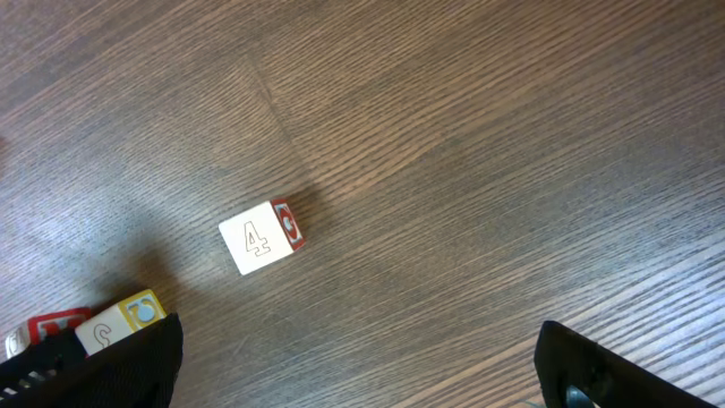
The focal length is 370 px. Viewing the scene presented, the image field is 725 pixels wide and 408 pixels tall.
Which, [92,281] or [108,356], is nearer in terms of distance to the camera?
[108,356]

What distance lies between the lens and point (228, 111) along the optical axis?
0.21m

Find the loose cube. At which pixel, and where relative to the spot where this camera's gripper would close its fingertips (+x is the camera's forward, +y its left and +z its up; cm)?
[262, 239], offset (9.0, 4.9, 1.6)

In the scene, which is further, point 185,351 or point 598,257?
point 185,351

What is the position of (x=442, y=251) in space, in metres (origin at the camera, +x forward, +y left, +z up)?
(0.209, -0.047, -0.027)

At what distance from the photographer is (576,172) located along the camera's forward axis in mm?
200

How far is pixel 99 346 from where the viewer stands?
0.20 meters

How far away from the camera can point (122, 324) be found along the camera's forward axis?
19.6 centimetres

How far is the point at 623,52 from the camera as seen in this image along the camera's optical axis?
0.637 feet

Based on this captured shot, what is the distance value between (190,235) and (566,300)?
0.725ft

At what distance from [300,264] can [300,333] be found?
0.137 feet

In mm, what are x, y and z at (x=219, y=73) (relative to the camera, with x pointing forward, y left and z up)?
(212, 81, 75)

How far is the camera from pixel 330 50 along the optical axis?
20.6 centimetres

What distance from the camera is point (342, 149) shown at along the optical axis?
0.21m

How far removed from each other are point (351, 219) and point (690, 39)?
203 millimetres

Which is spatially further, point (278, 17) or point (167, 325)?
point (278, 17)

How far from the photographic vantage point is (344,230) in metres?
0.21

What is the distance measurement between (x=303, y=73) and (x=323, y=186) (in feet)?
0.21
